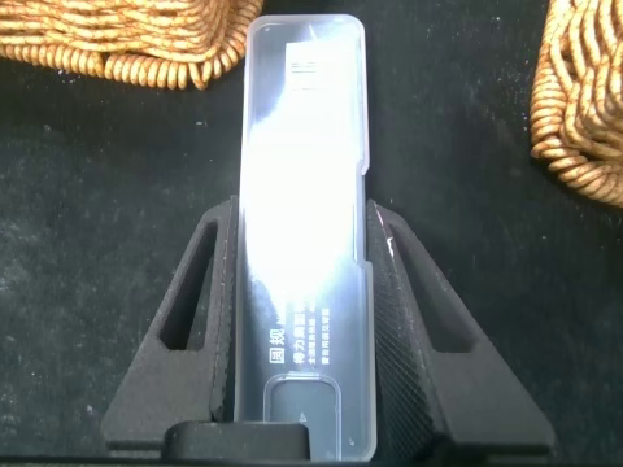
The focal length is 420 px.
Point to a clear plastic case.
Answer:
[303,155]

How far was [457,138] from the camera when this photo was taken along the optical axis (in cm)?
13.6

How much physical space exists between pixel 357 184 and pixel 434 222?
2.7 cm

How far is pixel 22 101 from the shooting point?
0.414ft

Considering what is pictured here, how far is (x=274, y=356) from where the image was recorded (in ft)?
0.342

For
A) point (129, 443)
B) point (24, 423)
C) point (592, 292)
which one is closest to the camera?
point (129, 443)

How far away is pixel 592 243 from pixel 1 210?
0.176 m

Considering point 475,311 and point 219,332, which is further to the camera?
point 475,311

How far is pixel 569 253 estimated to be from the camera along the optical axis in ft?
0.427

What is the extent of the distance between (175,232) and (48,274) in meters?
0.039

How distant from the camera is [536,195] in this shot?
0.134 m

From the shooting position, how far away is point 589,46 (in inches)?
4.87

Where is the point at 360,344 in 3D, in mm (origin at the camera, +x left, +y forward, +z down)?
(-12, 108, 28)

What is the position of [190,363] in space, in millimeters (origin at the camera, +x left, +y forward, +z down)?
(22, 76, 24)

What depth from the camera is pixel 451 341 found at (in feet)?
0.285

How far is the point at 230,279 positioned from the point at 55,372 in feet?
0.198

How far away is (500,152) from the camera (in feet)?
0.446
